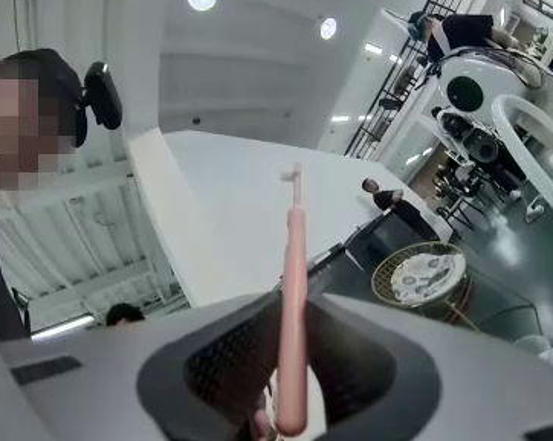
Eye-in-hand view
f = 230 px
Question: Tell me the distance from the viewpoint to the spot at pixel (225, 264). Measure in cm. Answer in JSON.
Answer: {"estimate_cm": 101.8}

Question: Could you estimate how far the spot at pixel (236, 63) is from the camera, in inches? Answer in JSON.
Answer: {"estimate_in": 189.5}

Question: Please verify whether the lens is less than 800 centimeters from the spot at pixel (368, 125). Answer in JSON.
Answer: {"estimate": true}

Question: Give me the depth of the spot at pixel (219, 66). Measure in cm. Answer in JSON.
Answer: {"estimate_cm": 468.2}

